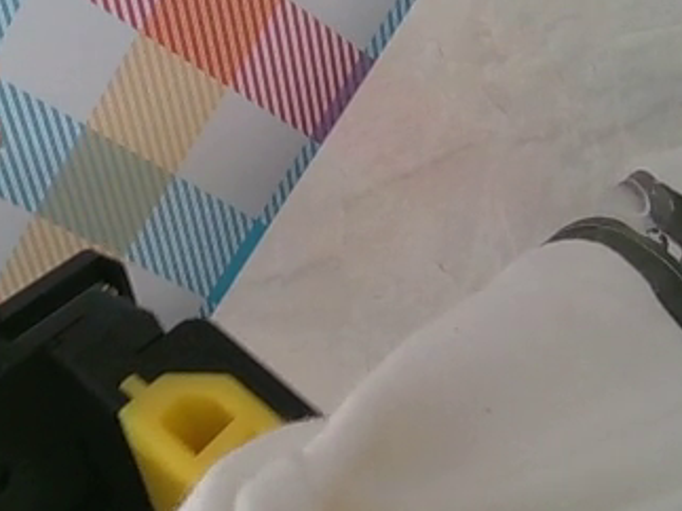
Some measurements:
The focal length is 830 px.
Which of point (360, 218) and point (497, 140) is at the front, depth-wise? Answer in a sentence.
From the camera's viewpoint, the closer of point (360, 218) and point (497, 140) is point (497, 140).
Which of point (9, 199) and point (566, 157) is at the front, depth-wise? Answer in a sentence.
From the camera's viewpoint, the closer of point (9, 199) and point (566, 157) is point (566, 157).
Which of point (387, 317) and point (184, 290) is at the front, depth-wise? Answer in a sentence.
From the camera's viewpoint, the closer of point (387, 317) and point (184, 290) is point (387, 317).
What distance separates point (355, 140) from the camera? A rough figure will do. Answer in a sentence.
Measured from the camera, point (355, 140) is 25in away.
